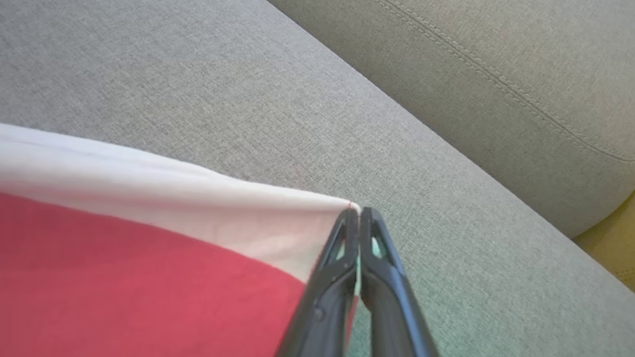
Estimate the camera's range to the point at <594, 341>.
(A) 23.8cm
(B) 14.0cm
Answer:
(B)
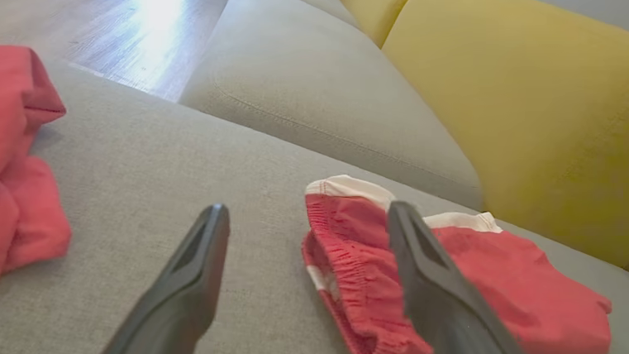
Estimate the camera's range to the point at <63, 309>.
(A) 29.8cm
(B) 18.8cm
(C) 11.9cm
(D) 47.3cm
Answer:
(B)
